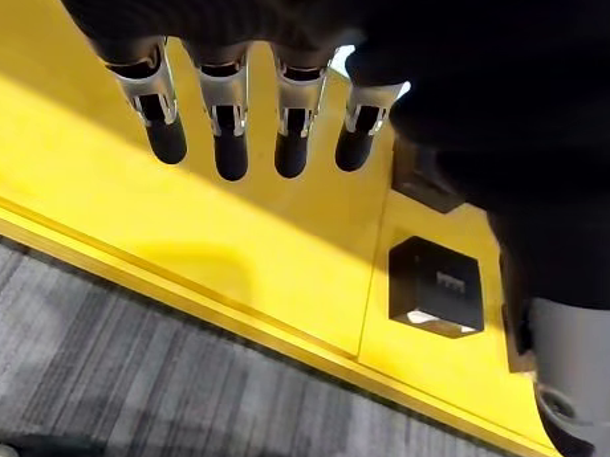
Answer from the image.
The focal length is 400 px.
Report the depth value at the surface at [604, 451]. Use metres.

approximately 0.199 metres

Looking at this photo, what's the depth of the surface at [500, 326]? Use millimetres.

approximately 576 millimetres

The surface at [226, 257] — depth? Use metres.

approximately 0.445 metres

